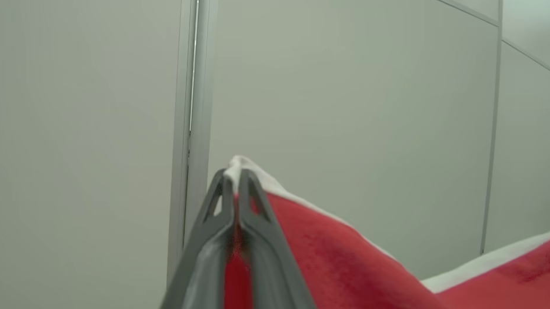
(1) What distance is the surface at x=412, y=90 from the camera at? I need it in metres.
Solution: Along the camera's viewing axis, the surface at x=412, y=90 is 0.853 m out.
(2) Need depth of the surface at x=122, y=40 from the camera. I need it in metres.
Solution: Along the camera's viewing axis, the surface at x=122, y=40 is 0.467 m out.
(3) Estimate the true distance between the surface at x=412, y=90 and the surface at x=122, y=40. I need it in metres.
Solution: The surface at x=122, y=40 lies at a distance from the surface at x=412, y=90 of about 0.750 m.
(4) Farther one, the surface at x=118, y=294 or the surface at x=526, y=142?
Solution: For the surface at x=118, y=294 versus the surface at x=526, y=142, the deeper object is the surface at x=526, y=142.
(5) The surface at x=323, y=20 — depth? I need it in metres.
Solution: The surface at x=323, y=20 is at a depth of 0.685 m.
